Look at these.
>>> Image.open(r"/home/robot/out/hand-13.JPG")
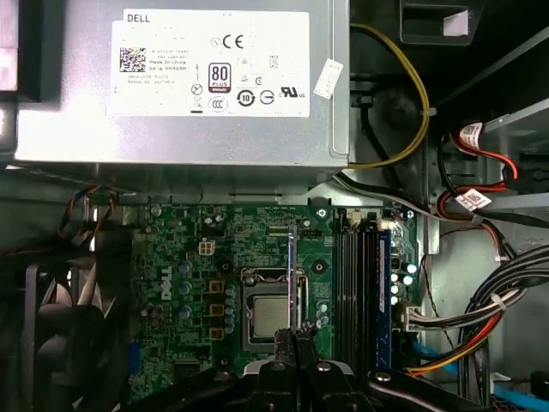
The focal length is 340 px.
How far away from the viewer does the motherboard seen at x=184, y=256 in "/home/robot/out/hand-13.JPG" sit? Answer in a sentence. From the look of it, the motherboard seen at x=184, y=256 in "/home/robot/out/hand-13.JPG" is 271 mm from the camera.
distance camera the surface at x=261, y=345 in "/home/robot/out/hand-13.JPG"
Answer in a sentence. The surface at x=261, y=345 in "/home/robot/out/hand-13.JPG" has a depth from the camera of 265 mm.
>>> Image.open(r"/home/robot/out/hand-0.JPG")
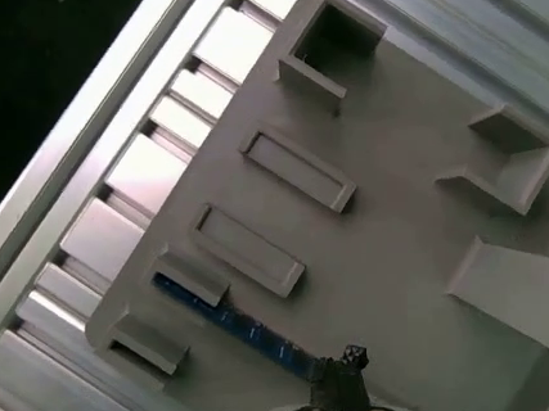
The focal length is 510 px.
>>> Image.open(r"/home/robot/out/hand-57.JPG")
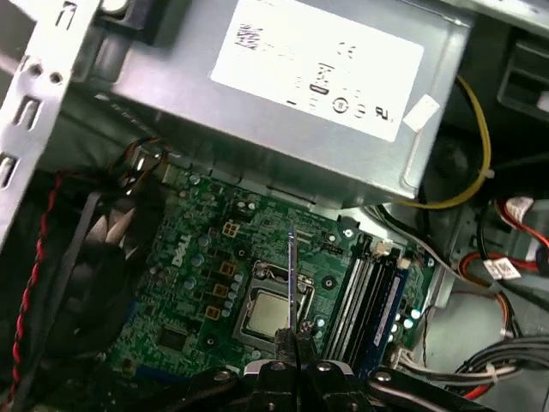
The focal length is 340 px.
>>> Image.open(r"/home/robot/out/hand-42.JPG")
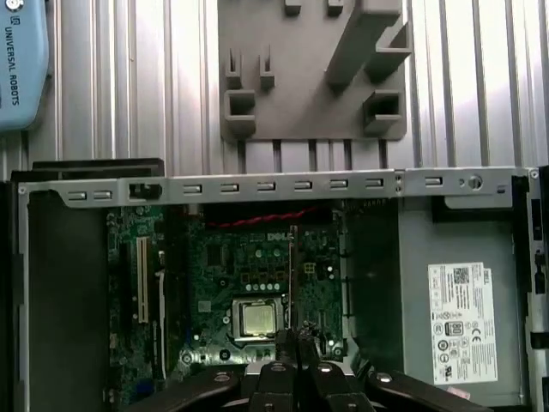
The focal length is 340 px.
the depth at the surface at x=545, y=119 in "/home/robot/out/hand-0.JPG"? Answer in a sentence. The distance between the camera and the surface at x=545, y=119 in "/home/robot/out/hand-0.JPG" comes out to 257 mm.
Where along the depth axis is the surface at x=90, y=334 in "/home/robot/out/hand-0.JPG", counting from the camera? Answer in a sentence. Looking through the camera, the surface at x=90, y=334 in "/home/robot/out/hand-0.JPG" is about 259 mm away.
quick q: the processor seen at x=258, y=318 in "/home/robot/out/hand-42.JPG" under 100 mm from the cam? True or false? False.
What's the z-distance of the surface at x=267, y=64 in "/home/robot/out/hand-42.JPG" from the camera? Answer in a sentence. Looking through the camera, the surface at x=267, y=64 in "/home/robot/out/hand-42.JPG" is about 358 mm away.
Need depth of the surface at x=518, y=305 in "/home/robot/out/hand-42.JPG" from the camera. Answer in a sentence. The estimated depth of the surface at x=518, y=305 in "/home/robot/out/hand-42.JPG" from the camera is 220 mm.
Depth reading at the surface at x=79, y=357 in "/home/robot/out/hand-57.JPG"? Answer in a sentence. The scene depth at the surface at x=79, y=357 in "/home/robot/out/hand-57.JPG" is 178 mm.
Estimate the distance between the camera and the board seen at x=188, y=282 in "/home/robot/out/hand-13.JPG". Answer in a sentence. The distance between the lens and the board seen at x=188, y=282 in "/home/robot/out/hand-13.JPG" is 270 mm.
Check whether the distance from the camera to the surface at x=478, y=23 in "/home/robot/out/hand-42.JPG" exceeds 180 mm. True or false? True.
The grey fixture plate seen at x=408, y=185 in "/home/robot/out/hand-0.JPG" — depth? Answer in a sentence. The picture puts the grey fixture plate seen at x=408, y=185 in "/home/robot/out/hand-0.JPG" at a depth of 251 mm.
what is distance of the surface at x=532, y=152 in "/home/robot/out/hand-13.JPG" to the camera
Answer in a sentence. The range from the camera to the surface at x=532, y=152 in "/home/robot/out/hand-13.JPG" is 279 mm.
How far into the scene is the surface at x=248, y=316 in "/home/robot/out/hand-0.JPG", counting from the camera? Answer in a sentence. Seen from the camera, the surface at x=248, y=316 in "/home/robot/out/hand-0.JPG" lies at a depth of 252 mm.
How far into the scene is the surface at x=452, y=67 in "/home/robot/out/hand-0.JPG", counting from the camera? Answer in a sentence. The range from the camera to the surface at x=452, y=67 in "/home/robot/out/hand-0.JPG" is 256 mm.
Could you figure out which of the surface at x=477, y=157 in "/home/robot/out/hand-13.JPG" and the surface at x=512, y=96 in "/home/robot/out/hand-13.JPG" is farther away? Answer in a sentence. Seen from the camera, of the surface at x=477, y=157 in "/home/robot/out/hand-13.JPG" and the surface at x=512, y=96 in "/home/robot/out/hand-13.JPG" the further one is the surface at x=477, y=157 in "/home/robot/out/hand-13.JPG".
